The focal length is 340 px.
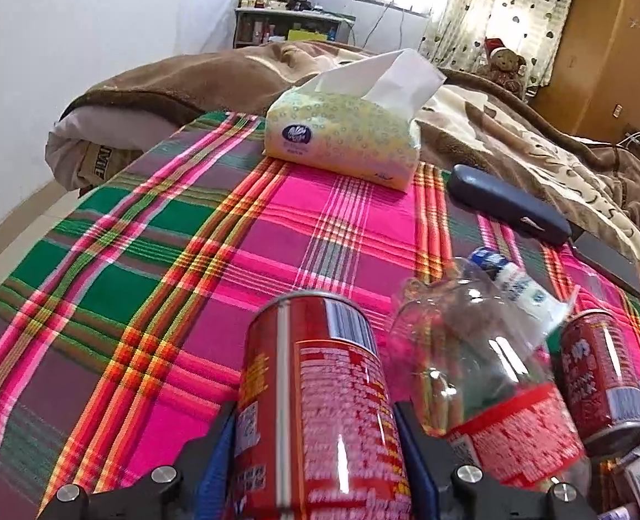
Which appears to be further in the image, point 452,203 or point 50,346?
point 452,203

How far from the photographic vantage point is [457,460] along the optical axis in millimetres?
73

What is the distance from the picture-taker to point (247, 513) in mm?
64

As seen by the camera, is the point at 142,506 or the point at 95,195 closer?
the point at 142,506

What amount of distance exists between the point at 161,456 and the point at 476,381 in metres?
0.119

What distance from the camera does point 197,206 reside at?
22.9 centimetres

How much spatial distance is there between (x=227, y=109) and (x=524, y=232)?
431 mm

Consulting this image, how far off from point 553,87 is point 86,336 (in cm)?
267.2

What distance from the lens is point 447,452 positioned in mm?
76

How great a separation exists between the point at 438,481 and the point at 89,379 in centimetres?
14.5

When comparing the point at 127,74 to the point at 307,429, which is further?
the point at 127,74

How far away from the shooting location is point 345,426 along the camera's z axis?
0.254 ft

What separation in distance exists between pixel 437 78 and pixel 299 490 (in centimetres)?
30.8

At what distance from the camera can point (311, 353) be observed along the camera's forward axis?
9.7 centimetres

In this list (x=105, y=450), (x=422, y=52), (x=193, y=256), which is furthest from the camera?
(x=422, y=52)

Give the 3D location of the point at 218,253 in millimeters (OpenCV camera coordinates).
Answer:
(-60, -5, 196)

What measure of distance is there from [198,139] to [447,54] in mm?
2424

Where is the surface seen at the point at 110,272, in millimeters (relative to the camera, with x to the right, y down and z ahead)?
(-120, 2, 169)

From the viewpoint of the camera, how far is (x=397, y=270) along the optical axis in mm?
216

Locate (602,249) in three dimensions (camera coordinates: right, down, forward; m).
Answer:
(0.361, -0.033, 0.329)

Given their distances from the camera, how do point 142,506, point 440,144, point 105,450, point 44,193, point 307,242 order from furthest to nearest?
point 44,193
point 440,144
point 307,242
point 105,450
point 142,506

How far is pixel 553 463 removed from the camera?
7.4cm

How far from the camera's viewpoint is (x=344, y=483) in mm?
65
